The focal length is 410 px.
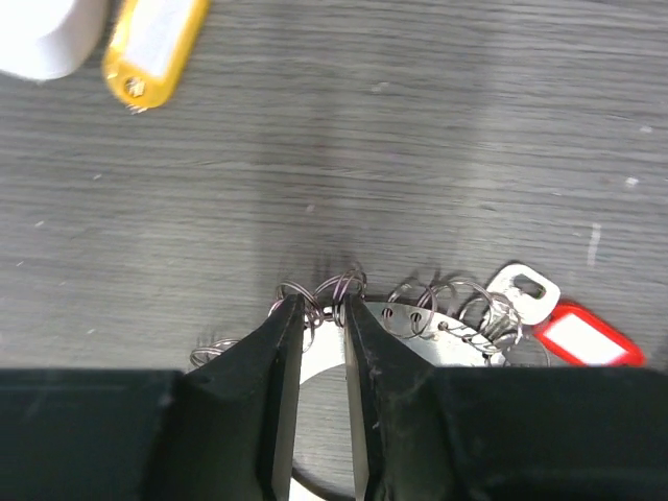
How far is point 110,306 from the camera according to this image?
0.170m

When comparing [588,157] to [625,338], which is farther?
[625,338]

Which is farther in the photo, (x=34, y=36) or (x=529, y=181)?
(x=529, y=181)

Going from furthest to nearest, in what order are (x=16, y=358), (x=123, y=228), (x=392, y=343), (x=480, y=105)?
(x=16, y=358), (x=123, y=228), (x=480, y=105), (x=392, y=343)

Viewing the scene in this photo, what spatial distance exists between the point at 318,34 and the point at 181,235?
0.087 m

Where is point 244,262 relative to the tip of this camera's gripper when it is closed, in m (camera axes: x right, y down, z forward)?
(-0.030, -0.015, 0.011)

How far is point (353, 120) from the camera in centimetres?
14.0

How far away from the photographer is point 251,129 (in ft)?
0.468

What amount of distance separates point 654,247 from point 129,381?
0.592 feet

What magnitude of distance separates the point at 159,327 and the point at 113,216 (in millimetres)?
49

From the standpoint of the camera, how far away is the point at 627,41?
0.419ft

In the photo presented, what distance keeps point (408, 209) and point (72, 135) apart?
124mm

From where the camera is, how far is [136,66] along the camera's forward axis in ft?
0.430

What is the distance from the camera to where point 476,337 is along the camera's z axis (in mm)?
161

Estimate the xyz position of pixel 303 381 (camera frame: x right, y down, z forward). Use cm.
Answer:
(-1.1, 5.4, 17.6)

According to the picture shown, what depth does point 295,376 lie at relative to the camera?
0.392 ft

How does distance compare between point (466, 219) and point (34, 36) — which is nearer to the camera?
point (34, 36)

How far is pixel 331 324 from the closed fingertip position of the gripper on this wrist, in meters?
0.018

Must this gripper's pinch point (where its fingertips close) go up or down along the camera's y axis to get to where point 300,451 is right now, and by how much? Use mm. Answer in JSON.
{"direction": "down", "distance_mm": 74}

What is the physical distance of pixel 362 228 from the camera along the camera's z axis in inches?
6.02

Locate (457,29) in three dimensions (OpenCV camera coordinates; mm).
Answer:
(41, -72, 129)

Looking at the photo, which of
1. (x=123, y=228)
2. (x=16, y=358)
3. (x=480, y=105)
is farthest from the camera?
(x=16, y=358)

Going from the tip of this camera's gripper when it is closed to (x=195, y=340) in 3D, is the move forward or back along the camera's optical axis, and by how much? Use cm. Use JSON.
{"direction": "forward", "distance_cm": 2.4}

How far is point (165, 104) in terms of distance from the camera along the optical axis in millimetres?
141

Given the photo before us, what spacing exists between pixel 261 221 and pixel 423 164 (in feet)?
0.205

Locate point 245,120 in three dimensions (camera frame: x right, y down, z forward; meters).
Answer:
(-0.029, -0.047, 0.142)
